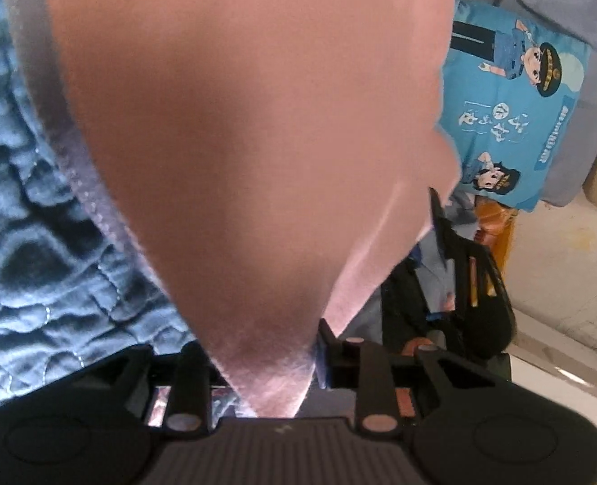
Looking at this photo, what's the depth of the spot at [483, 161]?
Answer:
The spot at [483, 161] sits about 61.3 centimeters away.
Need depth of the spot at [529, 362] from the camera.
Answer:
I'd say 127.3 centimeters.
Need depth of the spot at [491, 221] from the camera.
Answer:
Approximately 76.7 centimeters.
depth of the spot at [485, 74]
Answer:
It's roughly 45.9 centimeters from the lens.
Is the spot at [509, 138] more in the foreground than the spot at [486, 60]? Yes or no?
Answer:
No.
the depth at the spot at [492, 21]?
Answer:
Approximately 39.5 centimeters.
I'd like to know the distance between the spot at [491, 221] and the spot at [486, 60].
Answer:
It's about 44.7 centimeters.
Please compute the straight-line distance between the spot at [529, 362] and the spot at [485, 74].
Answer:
approx 141.9 centimeters
